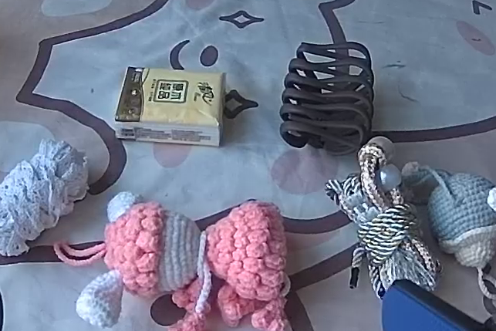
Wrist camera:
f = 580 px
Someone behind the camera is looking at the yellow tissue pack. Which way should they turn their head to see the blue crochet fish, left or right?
Right.
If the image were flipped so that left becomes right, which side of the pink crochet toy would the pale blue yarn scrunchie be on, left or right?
Right.
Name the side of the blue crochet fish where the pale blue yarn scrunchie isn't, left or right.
Right.
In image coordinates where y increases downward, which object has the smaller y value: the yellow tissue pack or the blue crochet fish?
The yellow tissue pack.
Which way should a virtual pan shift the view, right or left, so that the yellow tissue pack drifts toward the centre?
Left.
